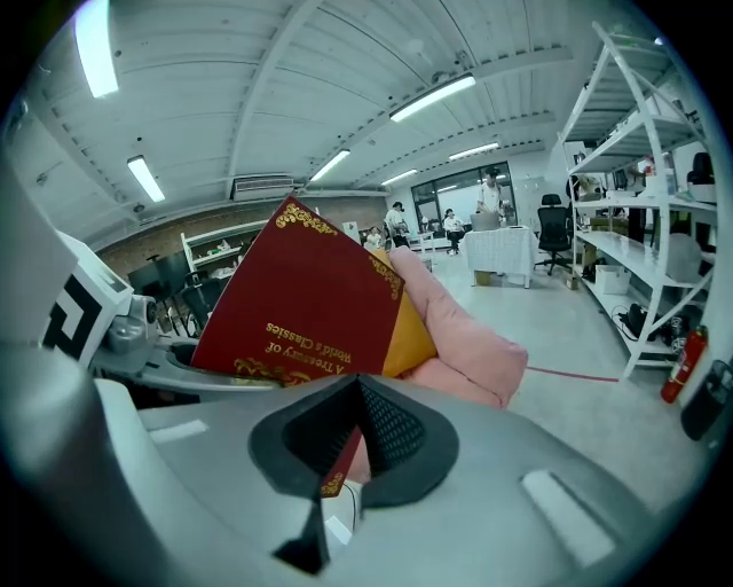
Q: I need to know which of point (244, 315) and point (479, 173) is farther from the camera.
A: point (479, 173)
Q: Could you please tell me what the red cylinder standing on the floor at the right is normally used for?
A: Putting out fires
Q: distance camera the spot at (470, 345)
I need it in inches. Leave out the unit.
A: 18.8
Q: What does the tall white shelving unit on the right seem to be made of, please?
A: Painted metal
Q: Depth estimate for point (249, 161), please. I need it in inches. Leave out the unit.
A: 91.8
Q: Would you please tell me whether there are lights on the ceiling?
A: Yes, there are several lit lights on the ceiling.
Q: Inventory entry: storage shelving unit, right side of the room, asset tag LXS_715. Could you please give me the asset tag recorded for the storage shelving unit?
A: The asset tag recorded for the shelving unit is LXS_715.
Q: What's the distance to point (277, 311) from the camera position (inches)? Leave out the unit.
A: 5.0
